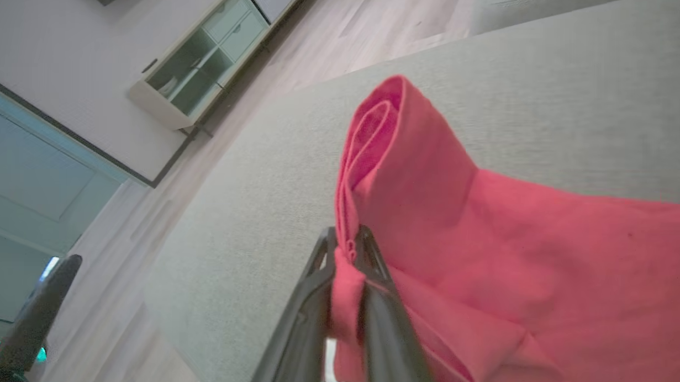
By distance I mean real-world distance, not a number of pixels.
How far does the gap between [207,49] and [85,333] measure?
1.91 m

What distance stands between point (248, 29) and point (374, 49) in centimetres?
123.2

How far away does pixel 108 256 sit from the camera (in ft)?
6.04

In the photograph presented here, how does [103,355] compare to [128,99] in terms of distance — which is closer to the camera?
[103,355]

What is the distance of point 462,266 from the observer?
14.2cm

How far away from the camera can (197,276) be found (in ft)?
1.18

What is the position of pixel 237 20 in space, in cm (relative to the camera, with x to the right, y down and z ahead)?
(-73.2, -121.9, 202.0)

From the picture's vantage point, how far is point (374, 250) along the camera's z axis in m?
0.09

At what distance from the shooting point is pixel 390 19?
1444 millimetres

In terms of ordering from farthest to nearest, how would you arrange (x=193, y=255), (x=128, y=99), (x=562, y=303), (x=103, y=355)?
(x=128, y=99), (x=103, y=355), (x=193, y=255), (x=562, y=303)

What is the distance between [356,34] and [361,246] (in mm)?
1753

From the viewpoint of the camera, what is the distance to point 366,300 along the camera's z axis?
0.233 feet

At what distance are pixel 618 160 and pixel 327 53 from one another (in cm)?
172.2

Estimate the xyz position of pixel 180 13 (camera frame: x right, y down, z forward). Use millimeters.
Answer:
(-1165, -1296, 2042)

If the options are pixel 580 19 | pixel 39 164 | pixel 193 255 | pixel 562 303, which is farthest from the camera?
pixel 39 164

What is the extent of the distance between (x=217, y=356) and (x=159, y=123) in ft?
7.25

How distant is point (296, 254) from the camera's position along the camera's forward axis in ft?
0.87

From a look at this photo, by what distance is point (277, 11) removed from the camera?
2253 millimetres

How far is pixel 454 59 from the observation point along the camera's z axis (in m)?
0.31

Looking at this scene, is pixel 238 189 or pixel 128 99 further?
pixel 128 99

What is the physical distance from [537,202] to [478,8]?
1.527 ft

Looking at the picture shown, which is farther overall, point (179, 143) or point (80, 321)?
point (179, 143)

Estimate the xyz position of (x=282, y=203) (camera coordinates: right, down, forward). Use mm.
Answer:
(-68, 16, 324)
